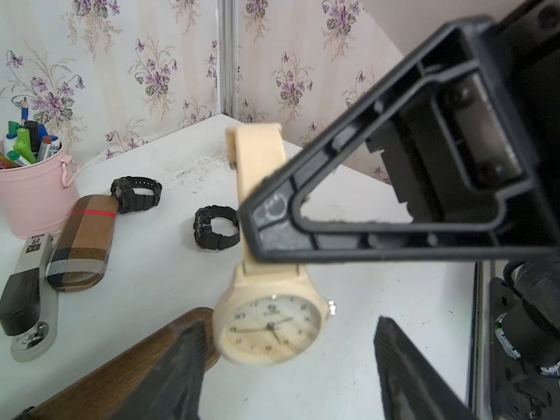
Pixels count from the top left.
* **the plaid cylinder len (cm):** 14.7
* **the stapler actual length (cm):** 14.2
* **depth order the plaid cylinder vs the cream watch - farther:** plaid cylinder
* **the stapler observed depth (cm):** 28.6
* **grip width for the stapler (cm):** 6.1
